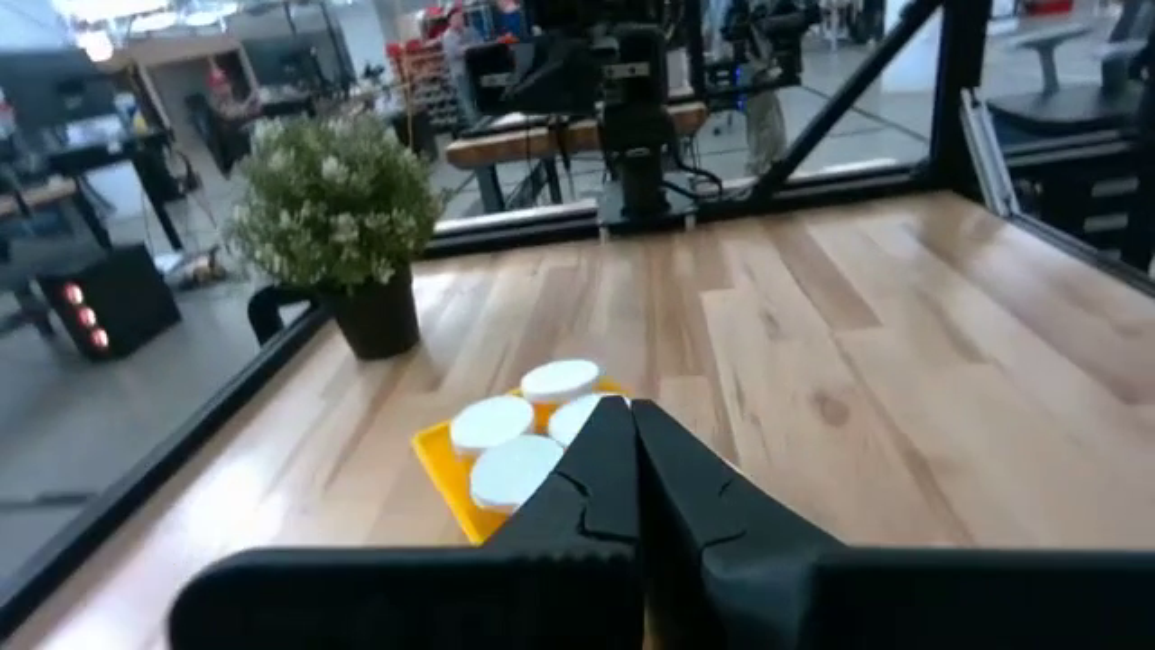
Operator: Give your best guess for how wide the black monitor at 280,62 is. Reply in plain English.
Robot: I'd say 442 millimeters.
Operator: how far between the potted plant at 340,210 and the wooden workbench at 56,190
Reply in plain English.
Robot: It's about 3652 millimeters.
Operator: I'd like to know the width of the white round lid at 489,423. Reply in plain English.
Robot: Around 46 millimeters across.
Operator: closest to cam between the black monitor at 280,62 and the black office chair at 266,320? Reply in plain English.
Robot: The nearer one is the black office chair.
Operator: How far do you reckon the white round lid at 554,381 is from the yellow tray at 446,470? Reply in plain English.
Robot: I get 76 millimeters.
